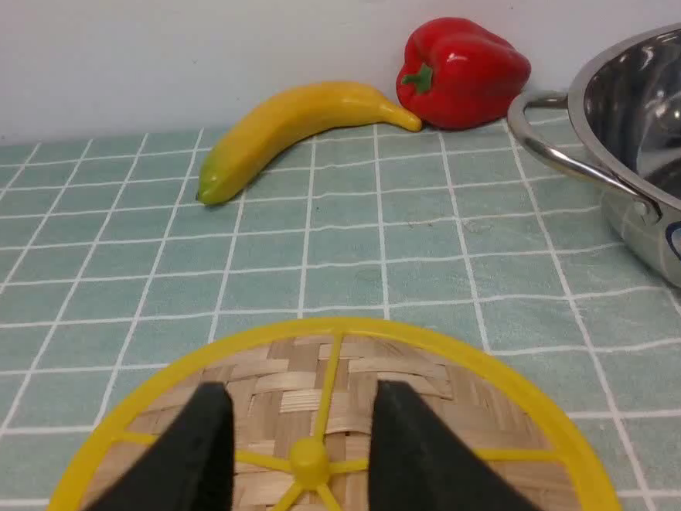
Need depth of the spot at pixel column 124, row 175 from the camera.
Somewhere near 51.4 centimeters.

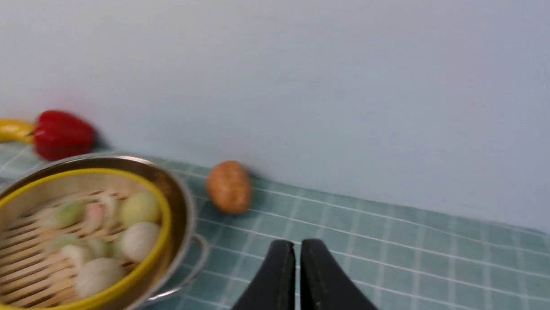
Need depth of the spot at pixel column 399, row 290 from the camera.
Somewhere near 52.3 centimeters.

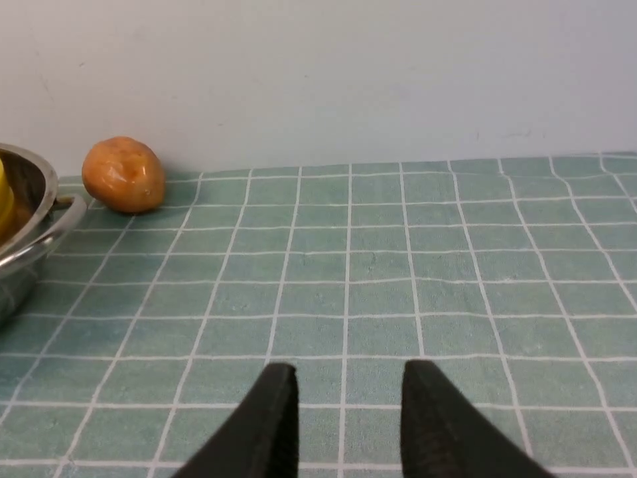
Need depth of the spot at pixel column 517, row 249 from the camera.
Somewhere near 43.6 centimeters.

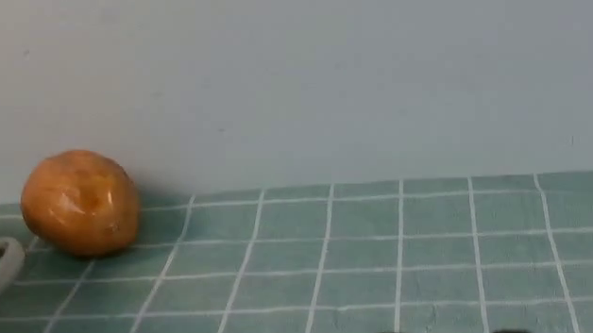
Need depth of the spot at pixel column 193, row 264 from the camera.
Somewhere near 55.1 centimeters.

